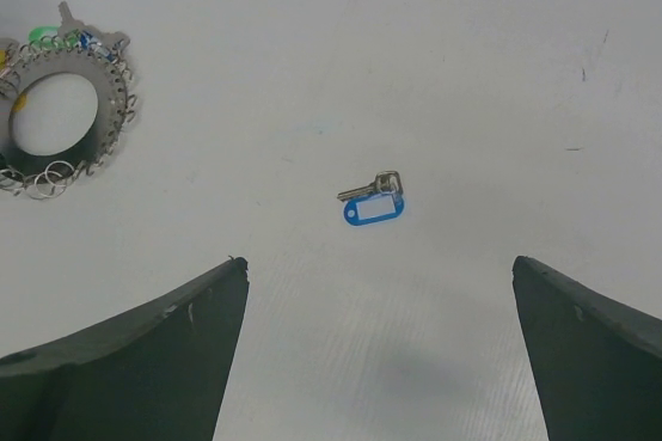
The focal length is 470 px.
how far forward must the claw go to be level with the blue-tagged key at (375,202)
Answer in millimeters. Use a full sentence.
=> The fingertips would draw level with the blue-tagged key at (375,202) after a forward move of 163 millimeters.
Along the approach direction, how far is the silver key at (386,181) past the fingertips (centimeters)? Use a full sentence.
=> Projected onto the approach axis, the distance from the fingertips to the silver key at (386,181) comes to 17.9 centimeters.
